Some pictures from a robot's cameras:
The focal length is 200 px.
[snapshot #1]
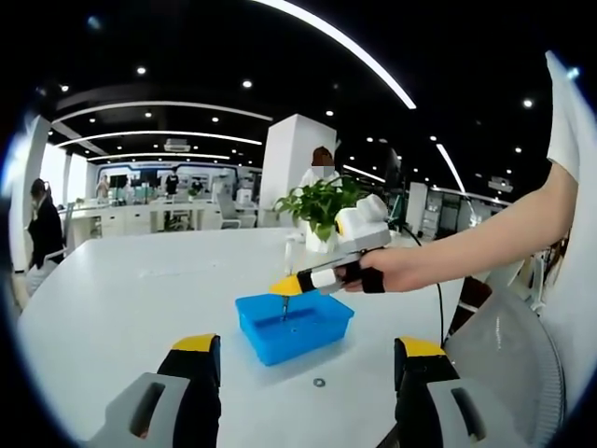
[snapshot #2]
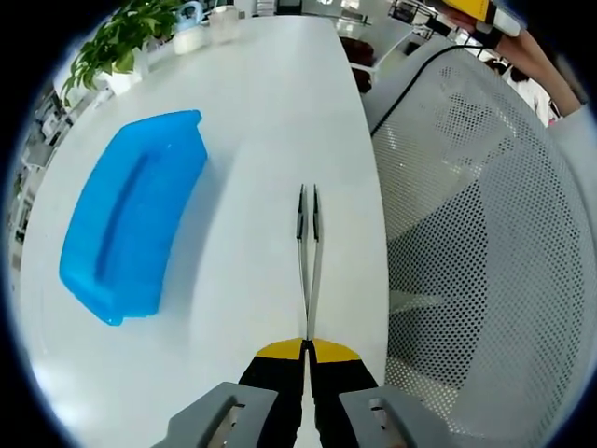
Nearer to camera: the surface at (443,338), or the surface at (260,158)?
surface at (443,338)
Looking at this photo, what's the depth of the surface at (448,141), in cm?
14
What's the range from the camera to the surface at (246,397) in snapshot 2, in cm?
5
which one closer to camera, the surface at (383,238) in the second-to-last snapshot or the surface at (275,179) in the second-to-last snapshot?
surface at (383,238) in the second-to-last snapshot
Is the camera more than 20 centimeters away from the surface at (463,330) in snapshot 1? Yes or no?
Yes.
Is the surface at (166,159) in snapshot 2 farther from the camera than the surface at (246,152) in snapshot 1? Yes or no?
No.
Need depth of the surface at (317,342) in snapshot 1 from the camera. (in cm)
28
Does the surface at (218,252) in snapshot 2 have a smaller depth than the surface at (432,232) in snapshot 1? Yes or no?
Yes.
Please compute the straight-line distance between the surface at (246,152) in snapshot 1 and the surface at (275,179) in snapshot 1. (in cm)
249
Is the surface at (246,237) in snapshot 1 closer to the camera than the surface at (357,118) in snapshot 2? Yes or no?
No.
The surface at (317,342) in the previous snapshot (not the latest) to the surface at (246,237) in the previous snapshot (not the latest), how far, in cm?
81
